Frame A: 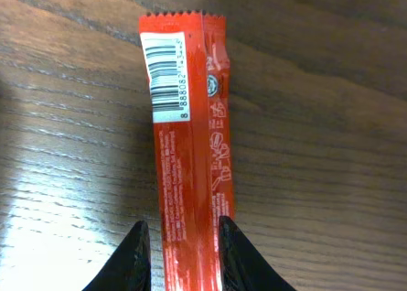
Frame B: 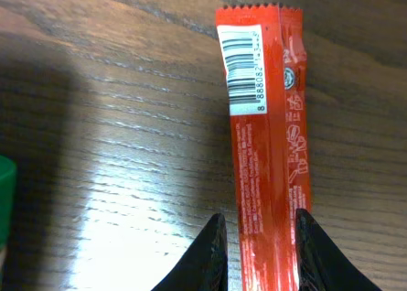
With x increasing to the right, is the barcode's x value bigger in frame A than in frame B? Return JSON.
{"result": "no"}
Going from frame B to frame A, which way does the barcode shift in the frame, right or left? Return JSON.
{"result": "left"}
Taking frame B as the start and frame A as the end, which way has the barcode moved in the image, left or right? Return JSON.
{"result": "left"}
